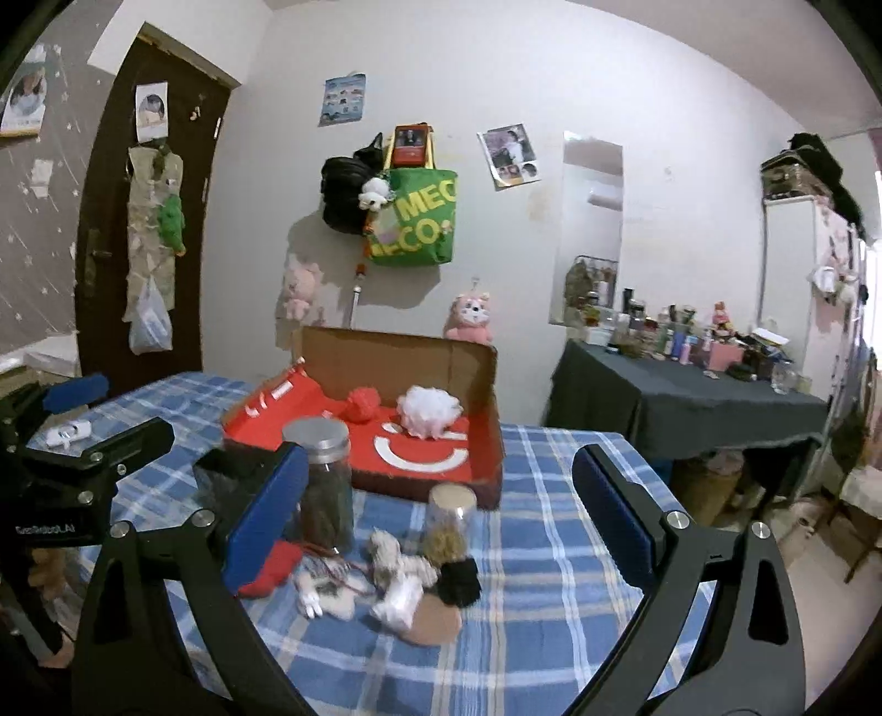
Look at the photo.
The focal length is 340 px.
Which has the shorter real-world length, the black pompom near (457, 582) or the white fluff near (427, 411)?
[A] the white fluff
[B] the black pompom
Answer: B
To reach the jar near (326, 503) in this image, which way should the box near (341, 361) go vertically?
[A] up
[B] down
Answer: B
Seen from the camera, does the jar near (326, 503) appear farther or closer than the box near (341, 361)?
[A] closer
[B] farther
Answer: A
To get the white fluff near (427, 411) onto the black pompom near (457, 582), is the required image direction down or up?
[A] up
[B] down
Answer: B
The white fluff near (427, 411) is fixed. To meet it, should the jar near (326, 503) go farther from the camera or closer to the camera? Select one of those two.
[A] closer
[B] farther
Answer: B
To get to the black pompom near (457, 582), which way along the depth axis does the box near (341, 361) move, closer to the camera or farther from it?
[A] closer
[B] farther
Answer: A
